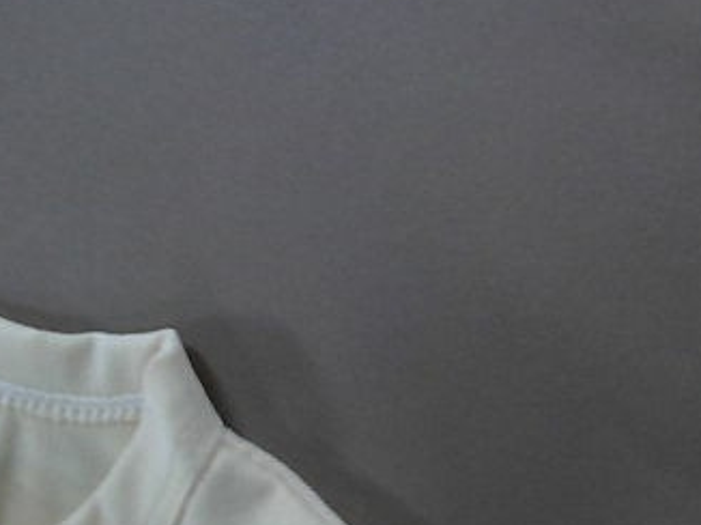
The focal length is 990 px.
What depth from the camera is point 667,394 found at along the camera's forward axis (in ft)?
0.52

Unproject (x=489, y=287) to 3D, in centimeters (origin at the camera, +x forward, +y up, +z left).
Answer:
(16.7, -0.4, -2.3)

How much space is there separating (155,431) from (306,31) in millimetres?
76

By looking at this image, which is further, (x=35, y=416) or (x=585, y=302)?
(x=35, y=416)

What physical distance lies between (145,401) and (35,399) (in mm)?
25

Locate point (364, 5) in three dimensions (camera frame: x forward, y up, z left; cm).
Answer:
(17.5, 4.4, -0.2)

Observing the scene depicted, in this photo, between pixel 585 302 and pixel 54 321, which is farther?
pixel 54 321

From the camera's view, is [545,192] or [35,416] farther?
[35,416]

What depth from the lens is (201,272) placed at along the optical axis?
0.595 ft

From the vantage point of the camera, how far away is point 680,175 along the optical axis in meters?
0.16

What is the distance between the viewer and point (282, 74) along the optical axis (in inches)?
7.03

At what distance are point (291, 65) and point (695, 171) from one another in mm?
71

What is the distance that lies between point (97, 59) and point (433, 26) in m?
0.06

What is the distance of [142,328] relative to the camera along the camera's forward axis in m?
0.18

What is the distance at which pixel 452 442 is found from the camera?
0.549 feet

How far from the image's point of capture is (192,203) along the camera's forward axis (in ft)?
0.60

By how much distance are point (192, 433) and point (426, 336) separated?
44mm

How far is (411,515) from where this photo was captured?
16.9cm

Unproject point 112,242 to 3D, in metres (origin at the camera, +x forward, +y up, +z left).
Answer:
(0.187, 0.004, 0.045)

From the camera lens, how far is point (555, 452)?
0.533 feet
